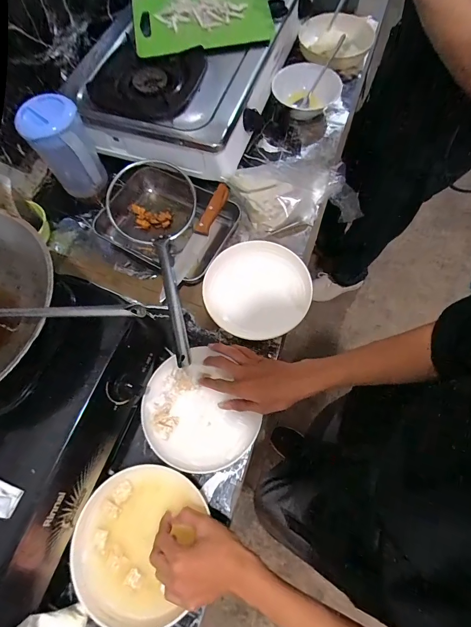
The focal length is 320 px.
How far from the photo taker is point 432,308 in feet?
4.541

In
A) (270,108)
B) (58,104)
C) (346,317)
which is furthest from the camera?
(346,317)

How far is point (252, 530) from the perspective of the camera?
112.9 cm

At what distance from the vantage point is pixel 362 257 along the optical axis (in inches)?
50.64

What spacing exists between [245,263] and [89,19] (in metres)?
0.615

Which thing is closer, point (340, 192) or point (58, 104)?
point (58, 104)

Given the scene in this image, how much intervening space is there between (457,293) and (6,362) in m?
1.608

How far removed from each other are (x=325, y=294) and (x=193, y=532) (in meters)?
1.166

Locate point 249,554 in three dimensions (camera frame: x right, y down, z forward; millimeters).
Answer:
(17, 298, 400)

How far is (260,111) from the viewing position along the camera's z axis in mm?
650

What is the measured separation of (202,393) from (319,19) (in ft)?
3.042

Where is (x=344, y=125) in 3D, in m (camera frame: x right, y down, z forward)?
(0.252, -0.436, 0.749)

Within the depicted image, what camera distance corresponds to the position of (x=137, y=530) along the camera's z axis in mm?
467

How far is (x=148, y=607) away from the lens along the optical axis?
425mm

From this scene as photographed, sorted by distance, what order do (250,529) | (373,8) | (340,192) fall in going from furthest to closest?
1. (250,529)
2. (373,8)
3. (340,192)

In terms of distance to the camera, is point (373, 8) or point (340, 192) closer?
point (340, 192)

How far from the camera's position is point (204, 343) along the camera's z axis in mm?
576

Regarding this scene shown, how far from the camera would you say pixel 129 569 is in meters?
0.444

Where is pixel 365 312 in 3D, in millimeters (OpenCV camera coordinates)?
(555, -3, 1388)

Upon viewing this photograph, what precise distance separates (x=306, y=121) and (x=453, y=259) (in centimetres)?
105.9

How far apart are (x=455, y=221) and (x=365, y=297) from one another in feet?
1.980

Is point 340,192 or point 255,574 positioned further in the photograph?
point 340,192

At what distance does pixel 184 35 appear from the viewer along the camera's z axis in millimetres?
644
